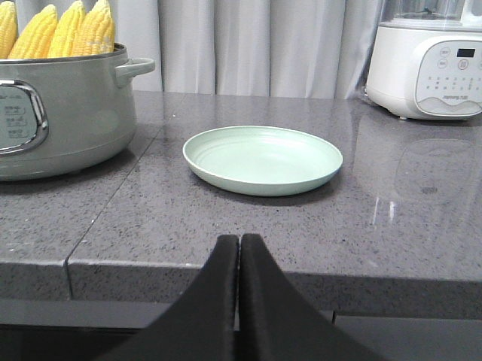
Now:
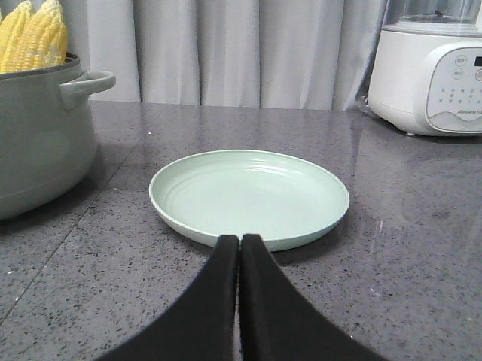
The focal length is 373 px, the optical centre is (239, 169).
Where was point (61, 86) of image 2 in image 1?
[116, 68]
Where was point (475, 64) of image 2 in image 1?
[458, 55]
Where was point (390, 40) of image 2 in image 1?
[385, 35]
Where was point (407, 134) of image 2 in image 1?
[400, 118]
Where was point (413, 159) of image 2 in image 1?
[402, 137]
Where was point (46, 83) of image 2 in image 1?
[106, 65]
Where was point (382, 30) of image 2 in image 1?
[379, 26]
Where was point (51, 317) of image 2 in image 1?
[120, 231]
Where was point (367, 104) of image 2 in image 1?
[366, 93]
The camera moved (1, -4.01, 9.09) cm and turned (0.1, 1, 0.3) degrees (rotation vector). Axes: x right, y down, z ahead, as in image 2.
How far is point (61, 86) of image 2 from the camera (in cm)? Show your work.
In image 1: (116, 68)
Lens distortion: small
With the camera's turn undone = (116, 68) rotated by (-0.1, -1, -0.3) degrees = (108, 69)
Shift in x = 108 - 61 = 47 px
Pixels from centre = 108 - 239 = -131 px
Depth = (focal length * move right - pixels from centre * move ahead) / shift = (373 * 1 - (-131) * 9.09) / 47 = (373 - (-1190.79)) / 47 = 1563.79 / 47 = 33.3 cm
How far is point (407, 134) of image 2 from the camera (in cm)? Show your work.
In image 1: (400, 118)
Lens distortion: small
With the camera's turn undone = (400, 118) rotated by (-0.1, -1, -0.3) degrees = (392, 118)
Shift in y = 118 - 134 = -16 px
Pixels from centre = 118 - 169 = -51 px
Depth = (focal length * move down - pixels from centre * move ahead) / shift = (373 * (-4.01) - (-51) * 9.09) / (-16) = (-1495.73 - (-463.59)) / (-16) = -1032.14 / (-16) = 64.5 cm
